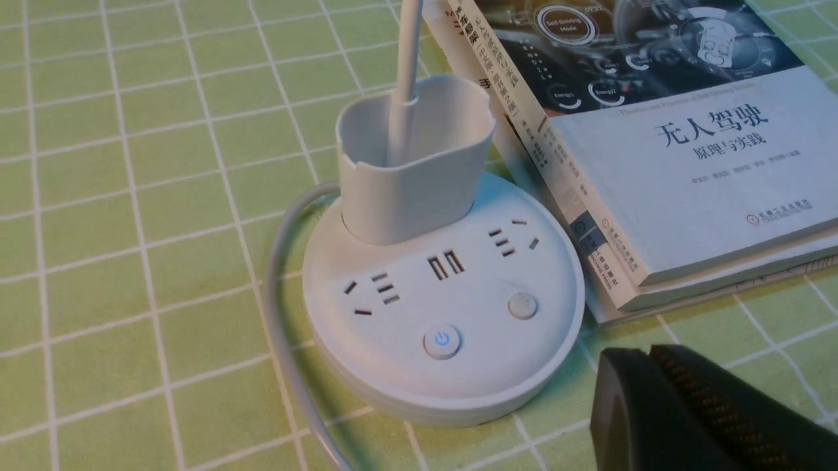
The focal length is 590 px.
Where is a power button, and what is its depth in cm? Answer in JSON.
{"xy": [442, 341], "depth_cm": 25.9}
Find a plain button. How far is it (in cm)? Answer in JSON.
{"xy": [521, 305], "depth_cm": 27.2}
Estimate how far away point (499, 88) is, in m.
0.37
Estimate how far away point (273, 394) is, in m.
0.28
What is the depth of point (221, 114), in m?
0.37
